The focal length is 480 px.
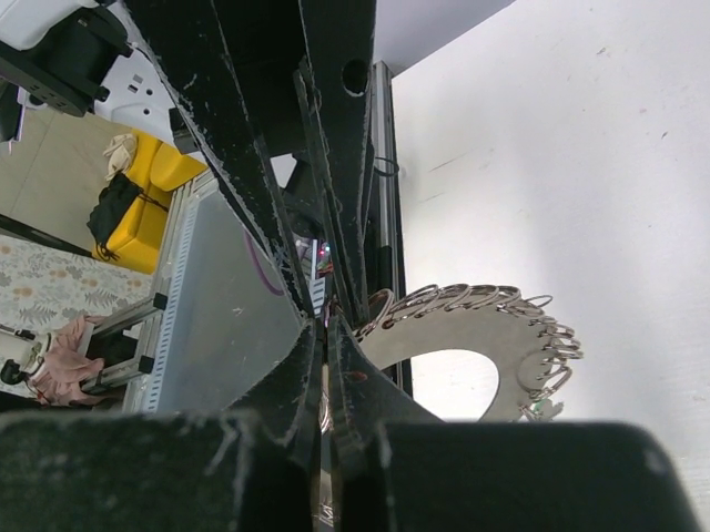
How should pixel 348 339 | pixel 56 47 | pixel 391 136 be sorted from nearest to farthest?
pixel 348 339, pixel 56 47, pixel 391 136

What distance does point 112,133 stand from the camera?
8.965 feet

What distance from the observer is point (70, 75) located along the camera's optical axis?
1.323ft

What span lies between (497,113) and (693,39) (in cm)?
18.5

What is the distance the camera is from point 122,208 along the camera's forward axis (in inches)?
92.46

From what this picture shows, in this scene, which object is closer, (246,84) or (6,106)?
(246,84)

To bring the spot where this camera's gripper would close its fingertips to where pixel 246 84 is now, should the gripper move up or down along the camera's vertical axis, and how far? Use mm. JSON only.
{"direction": "up", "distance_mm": 69}

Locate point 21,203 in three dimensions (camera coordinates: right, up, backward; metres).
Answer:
(-1.663, 0.313, -2.292)

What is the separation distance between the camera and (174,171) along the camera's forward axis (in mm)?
2262

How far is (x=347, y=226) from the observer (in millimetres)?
147

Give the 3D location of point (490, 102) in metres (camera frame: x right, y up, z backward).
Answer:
(0.161, 0.194, -0.576)

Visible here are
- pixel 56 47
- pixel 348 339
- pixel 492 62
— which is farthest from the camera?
pixel 492 62

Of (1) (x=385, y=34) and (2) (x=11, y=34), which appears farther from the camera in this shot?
(1) (x=385, y=34)

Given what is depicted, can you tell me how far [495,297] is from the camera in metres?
0.172

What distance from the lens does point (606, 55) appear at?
1.646 ft

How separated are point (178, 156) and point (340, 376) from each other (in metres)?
2.387

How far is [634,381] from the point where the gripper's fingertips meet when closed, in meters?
0.316

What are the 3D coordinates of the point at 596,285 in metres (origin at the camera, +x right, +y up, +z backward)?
(0.204, -0.017, -0.414)

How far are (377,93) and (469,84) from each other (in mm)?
158

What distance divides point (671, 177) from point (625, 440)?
0.461m

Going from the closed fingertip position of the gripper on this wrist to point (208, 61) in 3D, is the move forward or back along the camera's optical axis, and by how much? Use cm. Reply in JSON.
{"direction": "back", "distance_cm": 2.7}

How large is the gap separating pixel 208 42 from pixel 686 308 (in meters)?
0.387

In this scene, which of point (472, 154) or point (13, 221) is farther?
point (13, 221)

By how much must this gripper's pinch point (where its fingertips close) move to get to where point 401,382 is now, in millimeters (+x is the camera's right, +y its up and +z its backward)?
(56, -102, -349)

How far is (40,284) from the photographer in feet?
7.171

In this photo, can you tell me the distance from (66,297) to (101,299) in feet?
0.523

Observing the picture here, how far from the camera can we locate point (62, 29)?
397mm
